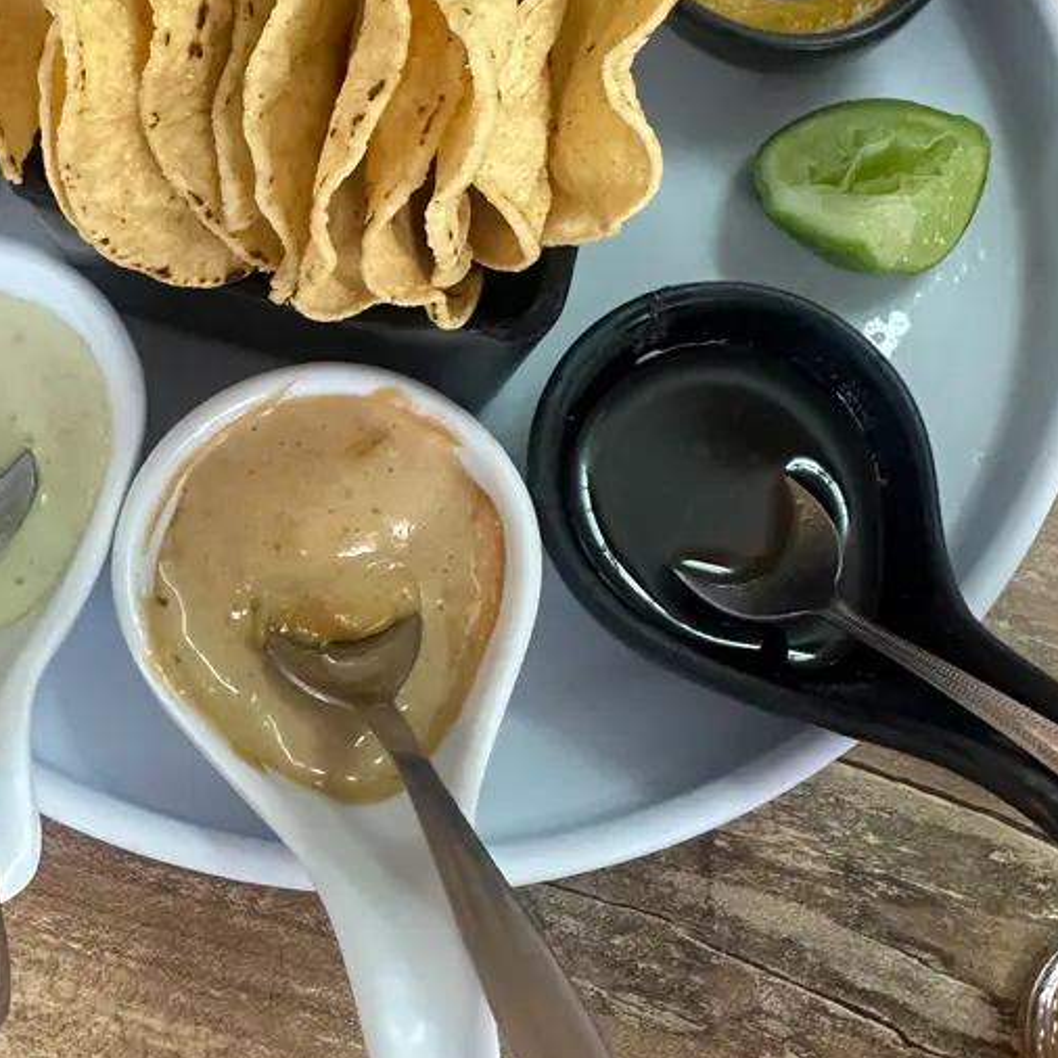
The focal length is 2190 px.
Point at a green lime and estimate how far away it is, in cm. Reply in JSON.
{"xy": [875, 182], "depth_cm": 44.9}
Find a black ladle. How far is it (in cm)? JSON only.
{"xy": [879, 565], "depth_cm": 42.4}
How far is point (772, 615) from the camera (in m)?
0.42
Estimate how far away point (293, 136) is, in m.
0.37
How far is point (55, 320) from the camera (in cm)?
41.1
